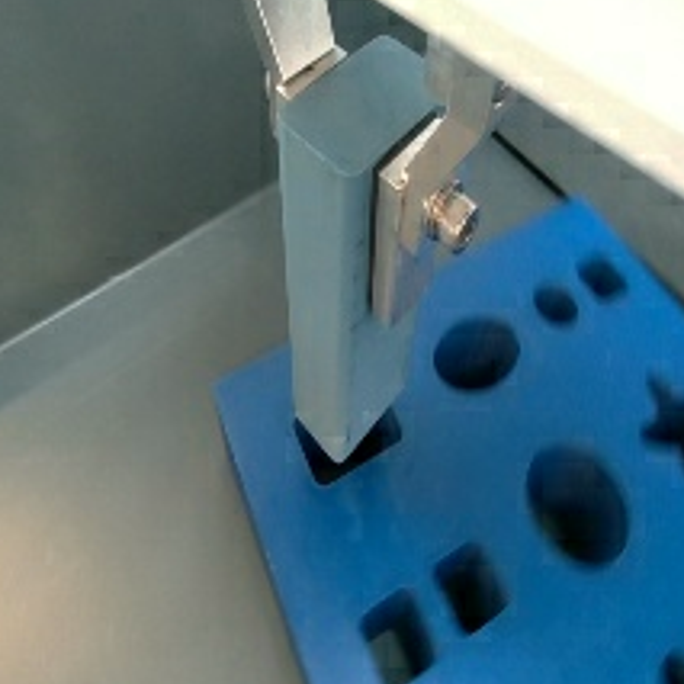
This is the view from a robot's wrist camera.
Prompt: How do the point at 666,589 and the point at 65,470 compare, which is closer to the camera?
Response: The point at 666,589

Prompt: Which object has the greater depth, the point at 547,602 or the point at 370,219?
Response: The point at 547,602

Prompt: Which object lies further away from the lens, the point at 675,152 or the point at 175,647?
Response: The point at 175,647

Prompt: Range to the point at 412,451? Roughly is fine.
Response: 217 millimetres

